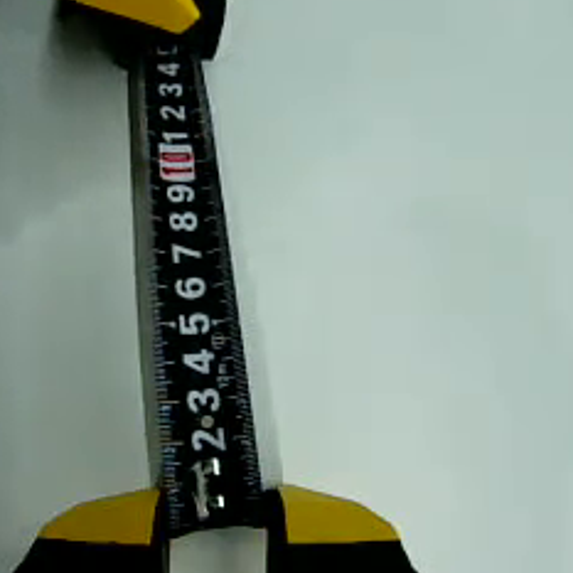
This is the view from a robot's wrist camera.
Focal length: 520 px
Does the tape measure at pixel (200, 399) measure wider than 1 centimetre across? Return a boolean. true
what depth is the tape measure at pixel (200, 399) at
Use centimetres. Maybe 11.7 centimetres.
